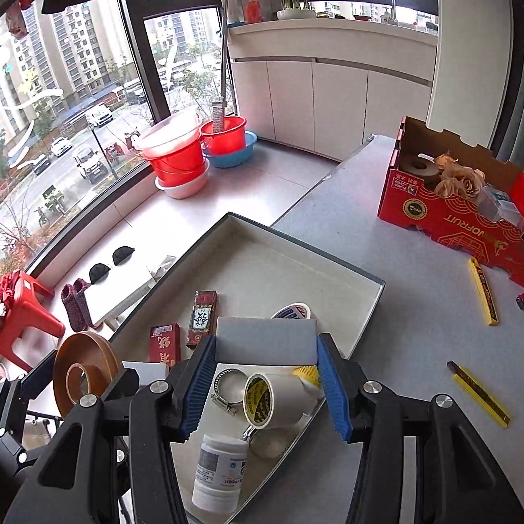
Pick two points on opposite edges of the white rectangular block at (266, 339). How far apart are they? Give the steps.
Physical size: about 2.4 cm
Edge pixels: (266, 365), (267, 318)
Size in the image = sqrt((267 - 266)^2 + (365 - 318)^2) = 47 px
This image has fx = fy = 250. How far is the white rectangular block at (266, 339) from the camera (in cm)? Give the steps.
Distance = focal length * physical size / size in the image = 250 * 2.4 / 47 = 12.8 cm
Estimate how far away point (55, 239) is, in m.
1.011
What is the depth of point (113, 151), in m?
1.122
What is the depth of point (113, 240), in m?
1.190
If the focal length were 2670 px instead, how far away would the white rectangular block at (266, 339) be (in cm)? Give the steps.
Distance = focal length * physical size / size in the image = 2670 * 2.4 / 47 = 136.3 cm
